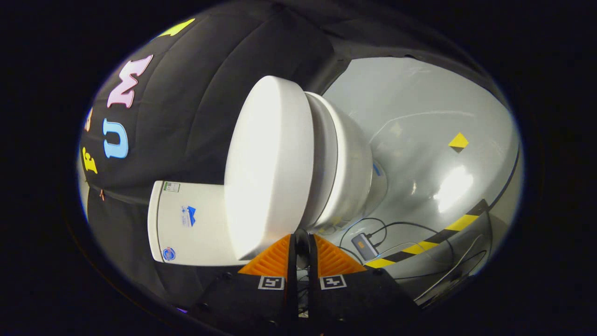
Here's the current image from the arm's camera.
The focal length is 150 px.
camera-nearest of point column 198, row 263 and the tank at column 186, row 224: point column 198, row 263
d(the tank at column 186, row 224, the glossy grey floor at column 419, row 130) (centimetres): 81.6
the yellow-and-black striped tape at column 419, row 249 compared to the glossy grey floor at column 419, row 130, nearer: yellow-and-black striped tape
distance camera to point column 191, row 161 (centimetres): 75.3
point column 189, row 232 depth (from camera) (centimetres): 32.8
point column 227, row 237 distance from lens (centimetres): 37.7
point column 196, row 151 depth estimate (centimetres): 72.3
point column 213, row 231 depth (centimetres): 37.1
